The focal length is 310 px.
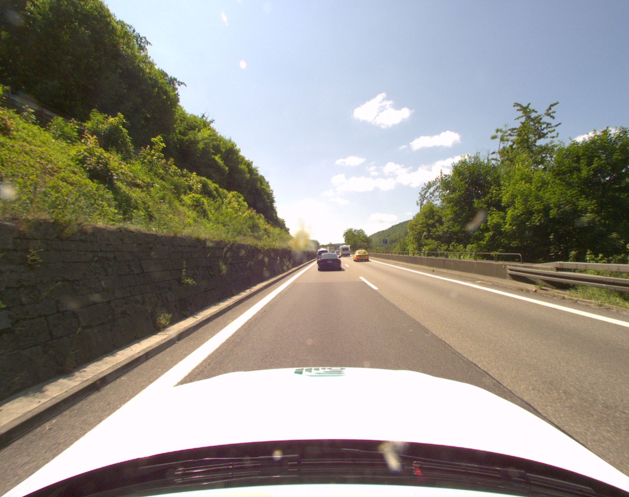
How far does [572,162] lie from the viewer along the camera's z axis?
17351 millimetres

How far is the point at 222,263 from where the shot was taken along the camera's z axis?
10329 mm

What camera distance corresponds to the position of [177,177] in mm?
16440

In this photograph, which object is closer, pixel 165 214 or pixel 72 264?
pixel 72 264

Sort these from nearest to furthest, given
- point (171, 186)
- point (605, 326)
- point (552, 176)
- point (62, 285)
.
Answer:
point (62, 285) → point (605, 326) → point (171, 186) → point (552, 176)

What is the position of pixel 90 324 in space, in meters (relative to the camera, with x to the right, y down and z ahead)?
(-3.09, 1.04, 4.33)

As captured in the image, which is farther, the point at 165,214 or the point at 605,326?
the point at 165,214

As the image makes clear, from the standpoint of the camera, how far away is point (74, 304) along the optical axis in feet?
13.9

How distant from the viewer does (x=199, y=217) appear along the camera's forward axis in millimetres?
15392

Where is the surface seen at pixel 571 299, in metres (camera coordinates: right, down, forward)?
(7.24, 1.42, 8.85)

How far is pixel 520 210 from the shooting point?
18881 mm

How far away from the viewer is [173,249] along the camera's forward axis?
7.56 m

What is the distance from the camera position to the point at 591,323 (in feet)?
20.5

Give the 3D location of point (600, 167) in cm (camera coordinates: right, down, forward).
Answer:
(1498, -417, 1640)

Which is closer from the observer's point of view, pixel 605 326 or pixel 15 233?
pixel 15 233

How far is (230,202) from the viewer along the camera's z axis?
27085 millimetres

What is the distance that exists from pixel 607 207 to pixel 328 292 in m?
17.0

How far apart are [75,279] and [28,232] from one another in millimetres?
829

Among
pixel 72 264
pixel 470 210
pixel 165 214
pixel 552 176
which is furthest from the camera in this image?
pixel 470 210

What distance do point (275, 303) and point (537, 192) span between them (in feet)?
60.3

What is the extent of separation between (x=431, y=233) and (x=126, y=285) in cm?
3287

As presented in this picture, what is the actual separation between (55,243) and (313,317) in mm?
4869

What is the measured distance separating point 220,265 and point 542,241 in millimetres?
18175
